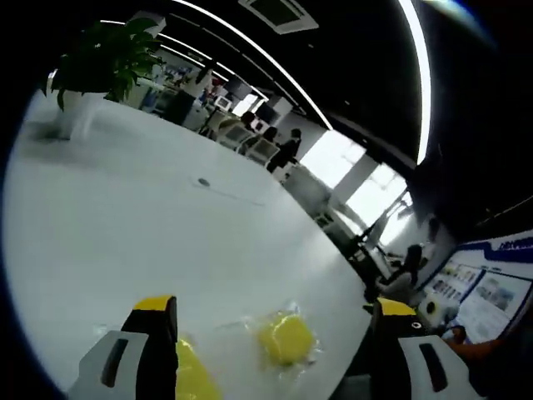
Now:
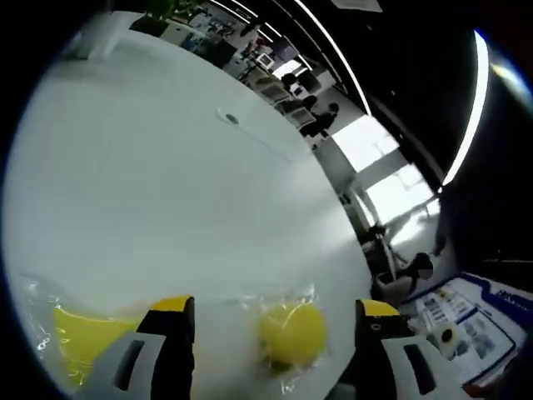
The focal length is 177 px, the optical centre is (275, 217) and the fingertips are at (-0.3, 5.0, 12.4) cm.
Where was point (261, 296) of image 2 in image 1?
[256, 317]
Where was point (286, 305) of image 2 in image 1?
[276, 319]
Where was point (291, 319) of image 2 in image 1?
[279, 329]
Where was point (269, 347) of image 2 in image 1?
[267, 353]
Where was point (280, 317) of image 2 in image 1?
[270, 329]
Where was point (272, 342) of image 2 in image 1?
[269, 349]
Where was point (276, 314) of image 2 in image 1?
[268, 327]
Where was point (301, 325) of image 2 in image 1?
[287, 331]
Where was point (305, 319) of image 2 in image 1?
[291, 327]
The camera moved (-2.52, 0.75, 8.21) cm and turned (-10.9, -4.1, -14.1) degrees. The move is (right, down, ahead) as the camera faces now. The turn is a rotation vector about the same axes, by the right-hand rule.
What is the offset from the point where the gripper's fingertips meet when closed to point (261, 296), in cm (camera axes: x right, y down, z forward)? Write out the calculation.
Same point in image 1: (256, 317)
Lens distortion: too large to triangulate
Estimated depth: about 19.5 cm
Right of the camera: about -1.6 cm
Down from the camera: about 9.4 cm
Offset = (right, down, depth) - fingertips = (-1.6, 9.4, 19.5) - (-0.3, 5.0, 12.4) = (-1.3, 4.4, 7.1) cm
Between the fingers? no
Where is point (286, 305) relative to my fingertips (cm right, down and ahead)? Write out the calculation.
Same point in image 1: (276, 319)
Lens distortion: too large to triangulate
Estimated depth: about 17.8 cm
Right of the camera: about 1.2 cm
Down from the camera: about 9.7 cm
Offset = (right, down, depth) - fingertips = (1.2, 9.7, 17.8) - (-0.3, 5.0, 12.4) = (1.5, 4.7, 5.4) cm
Between the fingers? no
